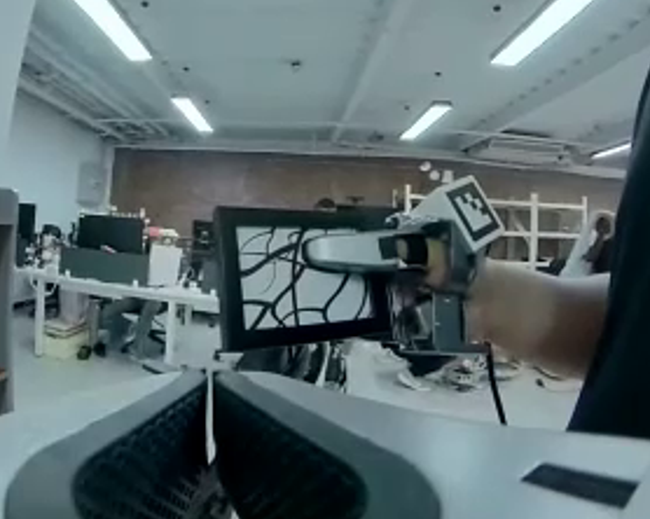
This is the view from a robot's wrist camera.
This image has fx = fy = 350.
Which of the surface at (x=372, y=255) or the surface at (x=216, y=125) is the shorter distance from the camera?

surface at (x=372, y=255)

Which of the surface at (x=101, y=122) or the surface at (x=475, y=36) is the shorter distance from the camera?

surface at (x=475, y=36)

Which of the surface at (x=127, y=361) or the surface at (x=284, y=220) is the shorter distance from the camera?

surface at (x=284, y=220)

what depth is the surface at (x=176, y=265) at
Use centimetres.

257

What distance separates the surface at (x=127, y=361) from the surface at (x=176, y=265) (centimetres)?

108

